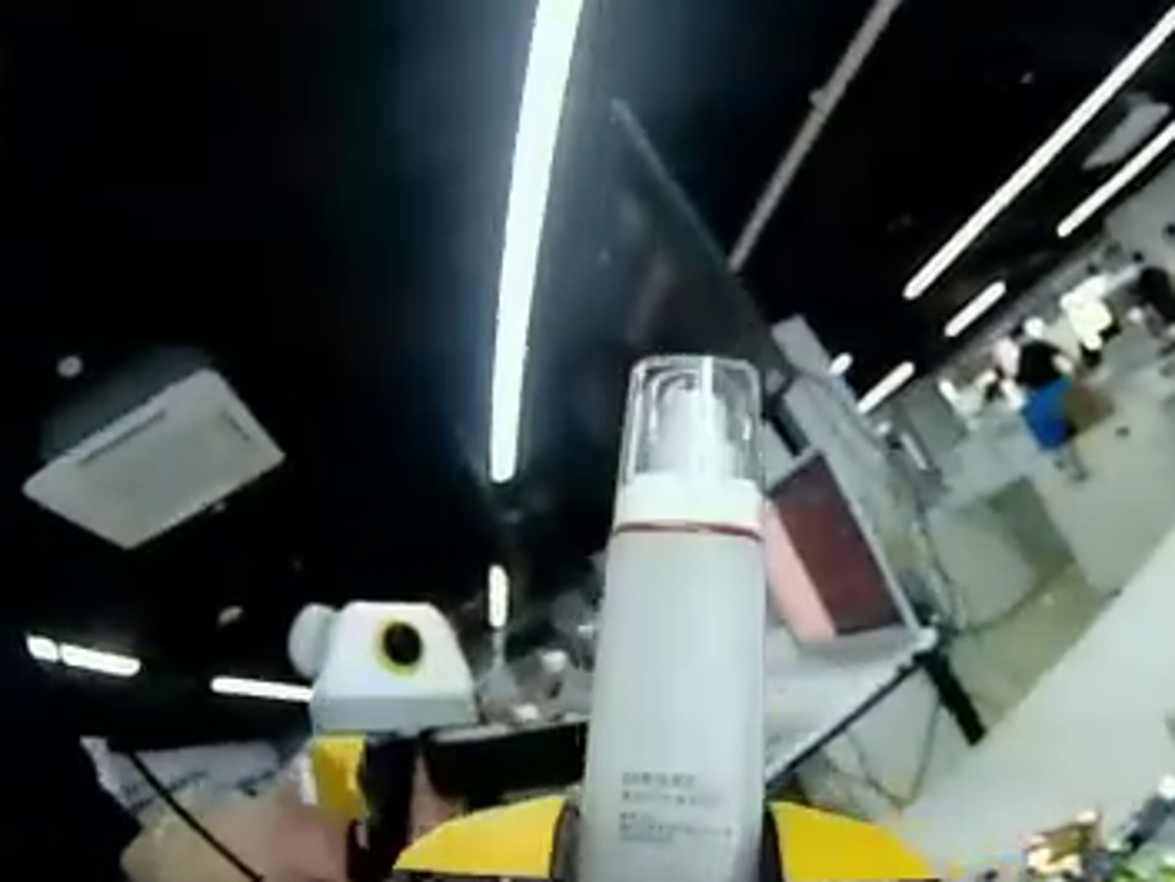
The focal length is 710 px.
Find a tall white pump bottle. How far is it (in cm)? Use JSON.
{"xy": [677, 717], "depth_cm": 10.1}
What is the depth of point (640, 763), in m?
0.10
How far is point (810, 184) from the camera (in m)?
3.81
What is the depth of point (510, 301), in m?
3.00
